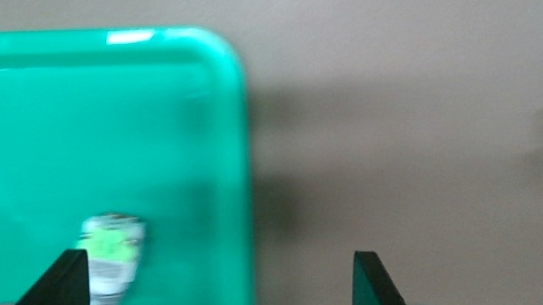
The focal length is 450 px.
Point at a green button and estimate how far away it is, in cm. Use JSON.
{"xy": [103, 243], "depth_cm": 29.2}
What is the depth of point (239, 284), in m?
0.294
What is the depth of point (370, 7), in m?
0.299
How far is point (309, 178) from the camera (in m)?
0.313
